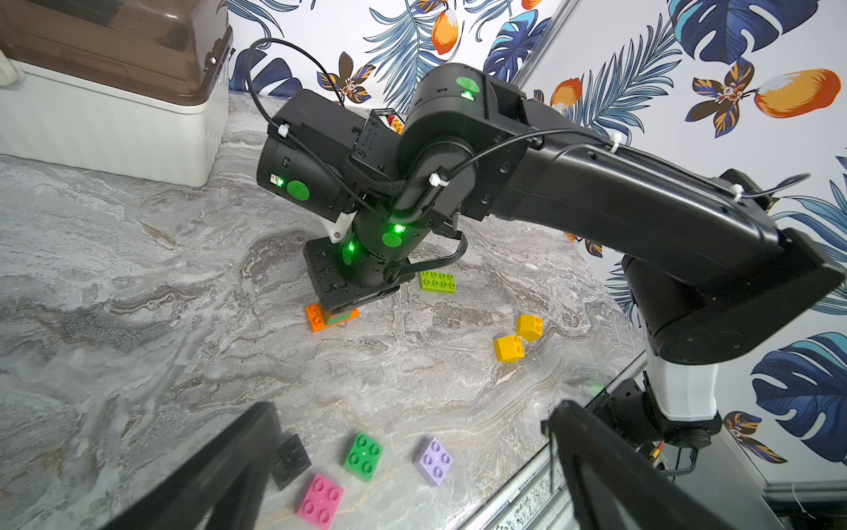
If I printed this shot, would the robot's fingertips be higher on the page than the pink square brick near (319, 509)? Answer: Yes.
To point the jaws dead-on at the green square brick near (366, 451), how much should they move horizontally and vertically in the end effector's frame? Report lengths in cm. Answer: 5.4cm to the left, 23.1cm down.
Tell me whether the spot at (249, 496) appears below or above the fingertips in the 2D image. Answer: Below.
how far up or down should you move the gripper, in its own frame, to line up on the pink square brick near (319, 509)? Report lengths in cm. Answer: 23.7cm down.
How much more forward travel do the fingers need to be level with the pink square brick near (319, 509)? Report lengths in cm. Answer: ~8.2cm.
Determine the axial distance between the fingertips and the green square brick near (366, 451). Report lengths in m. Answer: ~0.128m.
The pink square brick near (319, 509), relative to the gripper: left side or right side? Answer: Left.
